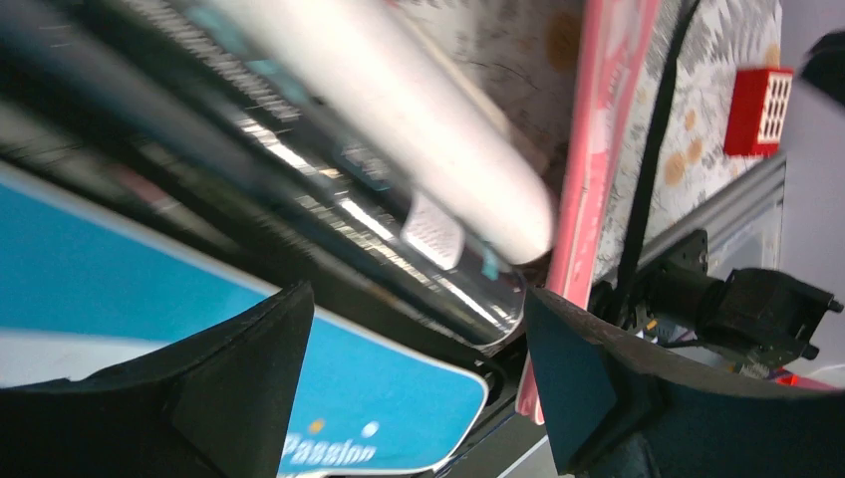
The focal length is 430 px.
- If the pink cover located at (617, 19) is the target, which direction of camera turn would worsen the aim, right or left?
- Left
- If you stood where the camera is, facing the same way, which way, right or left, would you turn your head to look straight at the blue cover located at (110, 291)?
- Left
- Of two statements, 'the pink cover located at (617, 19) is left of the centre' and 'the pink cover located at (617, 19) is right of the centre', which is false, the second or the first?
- The first
